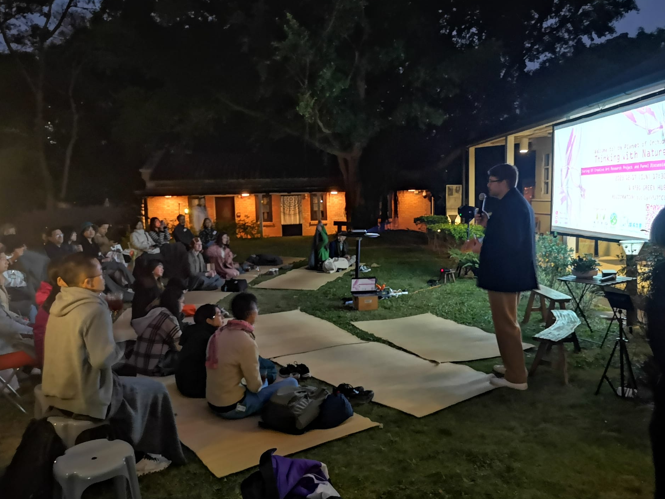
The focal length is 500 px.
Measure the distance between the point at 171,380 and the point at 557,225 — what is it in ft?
22.7

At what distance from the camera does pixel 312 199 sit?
22.4 meters

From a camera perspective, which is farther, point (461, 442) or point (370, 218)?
point (370, 218)

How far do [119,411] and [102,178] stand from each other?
2387 centimetres

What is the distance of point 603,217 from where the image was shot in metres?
7.16

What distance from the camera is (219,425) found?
3984 millimetres

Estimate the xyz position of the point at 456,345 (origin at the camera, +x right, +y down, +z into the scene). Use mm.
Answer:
(1489, 1151, 5966)

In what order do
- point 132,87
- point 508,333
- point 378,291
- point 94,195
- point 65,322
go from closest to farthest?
point 65,322
point 508,333
point 378,291
point 132,87
point 94,195

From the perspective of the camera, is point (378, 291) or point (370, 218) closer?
point (378, 291)

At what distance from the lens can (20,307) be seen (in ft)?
20.3

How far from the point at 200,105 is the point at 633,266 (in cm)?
1612

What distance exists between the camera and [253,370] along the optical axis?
12.5ft

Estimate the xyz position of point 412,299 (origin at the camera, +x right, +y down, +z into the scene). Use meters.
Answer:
(1.39, 0.87, 8.62)

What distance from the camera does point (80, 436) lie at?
286 cm

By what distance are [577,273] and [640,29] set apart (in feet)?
59.7

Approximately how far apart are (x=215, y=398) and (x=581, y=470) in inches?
106

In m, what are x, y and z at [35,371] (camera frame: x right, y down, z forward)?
(-3.06, 1.25, 5.14)

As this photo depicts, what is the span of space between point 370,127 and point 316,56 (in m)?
3.16

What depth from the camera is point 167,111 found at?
60.2 feet

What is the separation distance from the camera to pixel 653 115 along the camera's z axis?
606cm

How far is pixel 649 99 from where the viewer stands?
610 cm

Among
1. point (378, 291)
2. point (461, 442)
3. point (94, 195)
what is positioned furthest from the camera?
point (94, 195)

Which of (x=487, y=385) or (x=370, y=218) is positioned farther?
(x=370, y=218)
